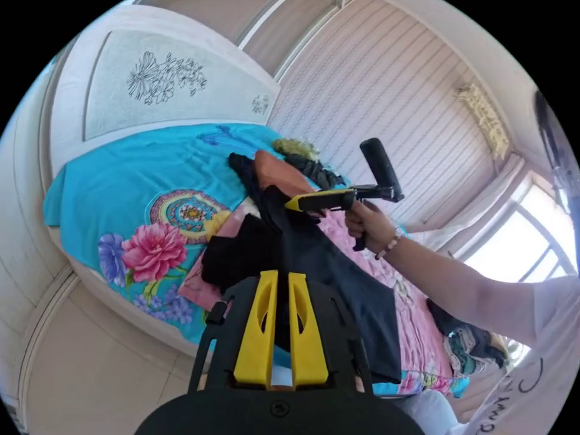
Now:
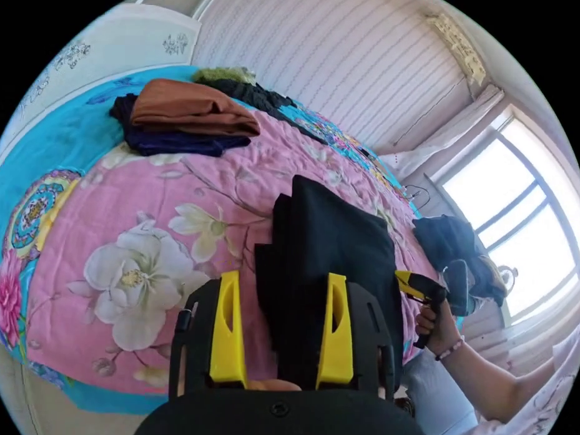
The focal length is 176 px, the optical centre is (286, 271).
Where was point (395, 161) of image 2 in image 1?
[423, 238]
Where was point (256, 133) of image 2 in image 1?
[325, 216]
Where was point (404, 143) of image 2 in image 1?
[433, 222]
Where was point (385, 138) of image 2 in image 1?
[416, 217]
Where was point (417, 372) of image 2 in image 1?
[413, 407]
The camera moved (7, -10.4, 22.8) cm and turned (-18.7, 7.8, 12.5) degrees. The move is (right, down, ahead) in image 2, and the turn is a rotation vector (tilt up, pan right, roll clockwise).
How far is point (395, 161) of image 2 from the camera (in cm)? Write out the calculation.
Match in image 1: (423, 238)
Lens distortion: too large to triangulate
Estimated depth ≈ 180.0 cm
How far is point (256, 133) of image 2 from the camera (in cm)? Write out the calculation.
Match in image 1: (325, 216)
Lens distortion: too large to triangulate
Estimated depth ≈ 36.3 cm
